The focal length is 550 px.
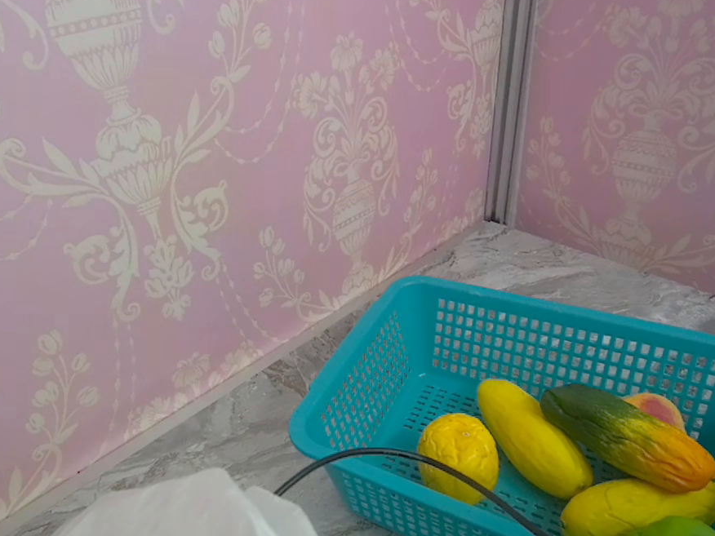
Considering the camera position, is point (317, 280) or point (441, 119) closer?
point (317, 280)

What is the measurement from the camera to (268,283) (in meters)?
0.700

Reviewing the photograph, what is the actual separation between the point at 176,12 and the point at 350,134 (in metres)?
0.274

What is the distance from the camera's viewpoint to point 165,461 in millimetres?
566

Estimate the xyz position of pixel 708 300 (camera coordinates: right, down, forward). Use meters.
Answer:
(0.448, 0.043, 0.763)

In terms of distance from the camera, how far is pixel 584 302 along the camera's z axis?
777mm

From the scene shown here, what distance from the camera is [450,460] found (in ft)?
1.597

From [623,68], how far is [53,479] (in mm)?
879

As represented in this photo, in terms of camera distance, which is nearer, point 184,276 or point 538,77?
point 184,276

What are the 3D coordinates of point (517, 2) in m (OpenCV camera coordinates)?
(0.229, -0.363, 0.863)

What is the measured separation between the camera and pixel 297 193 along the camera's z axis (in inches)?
27.23

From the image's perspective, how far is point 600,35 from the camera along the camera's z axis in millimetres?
822

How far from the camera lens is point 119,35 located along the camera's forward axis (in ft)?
1.582

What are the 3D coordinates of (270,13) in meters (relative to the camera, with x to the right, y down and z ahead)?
(-0.095, -0.250, 0.587)

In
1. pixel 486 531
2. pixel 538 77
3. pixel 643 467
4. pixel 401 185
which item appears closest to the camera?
pixel 486 531

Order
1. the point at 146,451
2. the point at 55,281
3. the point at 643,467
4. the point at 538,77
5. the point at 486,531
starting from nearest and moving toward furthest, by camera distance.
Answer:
the point at 486,531
the point at 643,467
the point at 55,281
the point at 146,451
the point at 538,77

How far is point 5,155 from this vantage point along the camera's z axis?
0.440m

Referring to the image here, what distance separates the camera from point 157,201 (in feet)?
1.816

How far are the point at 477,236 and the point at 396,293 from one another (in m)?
0.368

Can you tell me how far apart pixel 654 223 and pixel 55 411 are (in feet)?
2.761

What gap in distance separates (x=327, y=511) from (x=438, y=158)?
545 millimetres

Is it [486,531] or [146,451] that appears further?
[146,451]

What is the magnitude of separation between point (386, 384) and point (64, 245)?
0.358 m
